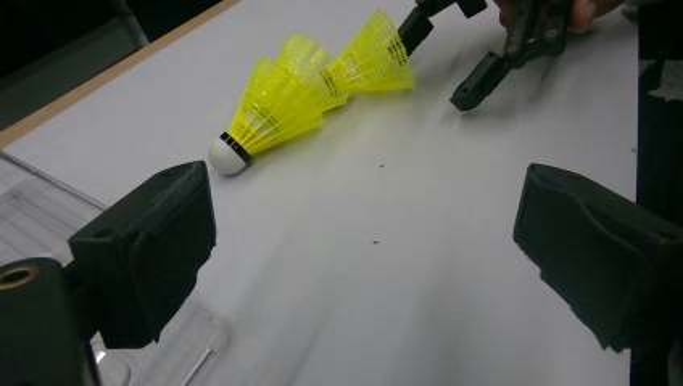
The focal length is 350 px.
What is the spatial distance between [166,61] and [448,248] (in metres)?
0.408

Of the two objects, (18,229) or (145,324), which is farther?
(18,229)

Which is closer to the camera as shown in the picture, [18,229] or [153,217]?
[153,217]

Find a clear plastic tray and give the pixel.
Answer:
(33,206)

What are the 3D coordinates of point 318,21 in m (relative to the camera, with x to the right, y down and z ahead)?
(-0.029, -0.214, 0.435)

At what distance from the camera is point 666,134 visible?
0.216 m

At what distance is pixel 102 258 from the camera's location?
62mm

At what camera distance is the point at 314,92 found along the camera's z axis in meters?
0.252

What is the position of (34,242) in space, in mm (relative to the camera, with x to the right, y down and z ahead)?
(-209, 33, 236)

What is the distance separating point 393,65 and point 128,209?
0.770ft

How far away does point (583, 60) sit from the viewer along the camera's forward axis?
28.4 centimetres

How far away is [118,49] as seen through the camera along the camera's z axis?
1547 mm

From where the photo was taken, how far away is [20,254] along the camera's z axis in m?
0.230

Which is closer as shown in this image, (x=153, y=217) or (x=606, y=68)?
(x=153, y=217)

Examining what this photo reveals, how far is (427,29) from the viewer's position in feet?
0.918

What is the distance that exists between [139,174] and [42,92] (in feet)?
5.135

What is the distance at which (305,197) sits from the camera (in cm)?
22.7

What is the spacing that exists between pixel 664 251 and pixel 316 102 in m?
0.224
